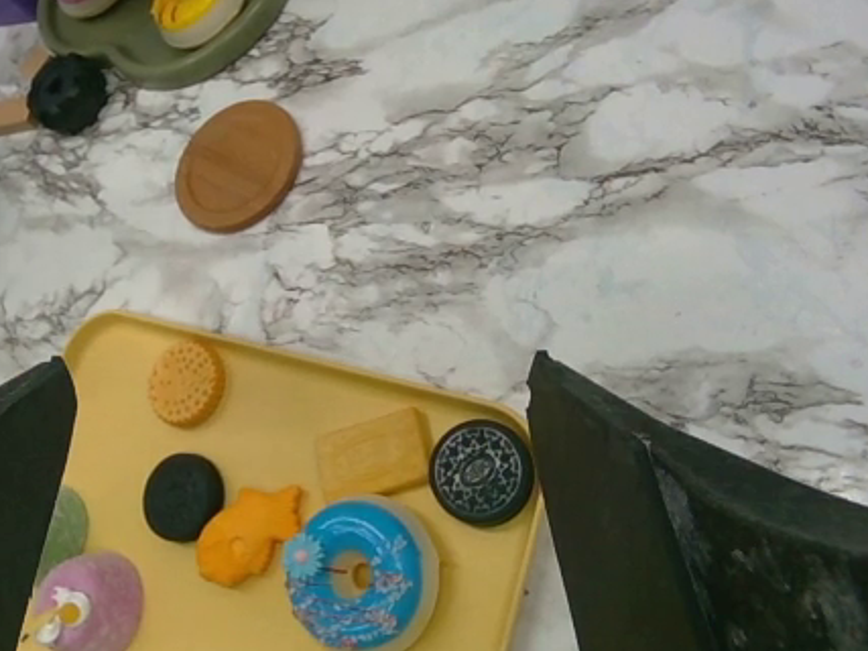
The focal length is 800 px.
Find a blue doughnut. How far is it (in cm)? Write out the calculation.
Location: (377, 619)
Edge pixels: (288, 594), (436, 564)
Size in the image = √((436 - 288)² + (594 - 564)²) = 151 px
Actual size ≈ 6.5 cm
Distance = focal length × actual size / size in the image = 800 × 6.5 / 151 = 34.4 cm
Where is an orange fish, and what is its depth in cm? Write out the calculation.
Location: (236, 542)
Edge pixels: (205, 578), (296, 487)
Size in the image = √((296 - 205)² + (578 - 487)²) = 129 px
Actual size ≈ 6.2 cm
Distance = focal length × actual size / size in the image = 800 × 6.2 / 129 = 38.4 cm
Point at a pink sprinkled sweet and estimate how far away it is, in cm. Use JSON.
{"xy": [92, 593], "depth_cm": 39.9}
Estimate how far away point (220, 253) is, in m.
0.484
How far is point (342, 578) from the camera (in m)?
0.344
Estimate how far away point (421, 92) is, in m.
0.458
